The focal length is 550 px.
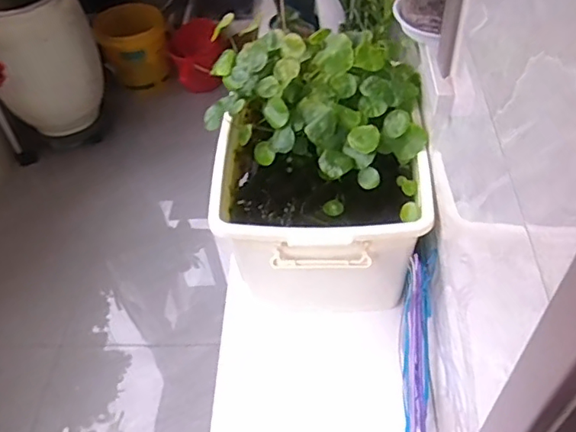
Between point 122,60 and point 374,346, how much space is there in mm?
1575

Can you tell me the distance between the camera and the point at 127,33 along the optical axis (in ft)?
6.846

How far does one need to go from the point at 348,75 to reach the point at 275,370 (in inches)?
22.97

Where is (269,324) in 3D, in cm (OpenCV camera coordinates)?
(-3.6, 21.5, 109.7)

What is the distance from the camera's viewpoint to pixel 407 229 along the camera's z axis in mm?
939

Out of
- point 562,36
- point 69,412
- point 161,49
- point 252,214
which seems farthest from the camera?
point 69,412

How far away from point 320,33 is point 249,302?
568 mm

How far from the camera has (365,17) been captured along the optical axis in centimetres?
131.9

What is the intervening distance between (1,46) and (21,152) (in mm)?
388

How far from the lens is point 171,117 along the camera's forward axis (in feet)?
7.901

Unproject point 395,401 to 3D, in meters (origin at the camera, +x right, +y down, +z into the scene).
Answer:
(0.207, 0.356, 1.058)

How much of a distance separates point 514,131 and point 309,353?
68.9 cm

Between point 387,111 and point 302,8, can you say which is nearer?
point 387,111

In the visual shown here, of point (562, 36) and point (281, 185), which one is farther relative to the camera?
point (281, 185)

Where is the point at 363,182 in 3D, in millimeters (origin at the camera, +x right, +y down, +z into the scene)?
(142, -62, 1037)

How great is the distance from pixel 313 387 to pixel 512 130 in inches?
27.61

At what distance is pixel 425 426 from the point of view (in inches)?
39.11

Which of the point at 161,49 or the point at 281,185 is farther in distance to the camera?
the point at 161,49

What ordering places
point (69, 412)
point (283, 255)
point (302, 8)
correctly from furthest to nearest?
point (69, 412)
point (302, 8)
point (283, 255)

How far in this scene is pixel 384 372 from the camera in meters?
1.077

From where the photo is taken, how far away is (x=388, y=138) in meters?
1.057

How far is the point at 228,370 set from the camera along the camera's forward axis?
3.519 ft

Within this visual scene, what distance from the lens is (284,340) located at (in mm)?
1096
